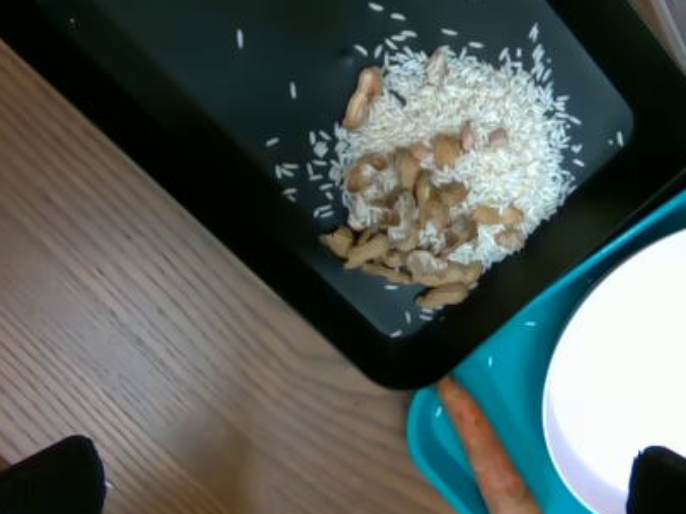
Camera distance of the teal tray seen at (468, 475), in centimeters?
~30.8 centimeters
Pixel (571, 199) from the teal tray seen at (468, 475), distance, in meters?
~0.163 meters
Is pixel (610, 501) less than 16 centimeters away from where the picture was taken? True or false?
false
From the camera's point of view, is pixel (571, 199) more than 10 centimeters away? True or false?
true
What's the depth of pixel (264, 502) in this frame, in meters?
~0.323 meters
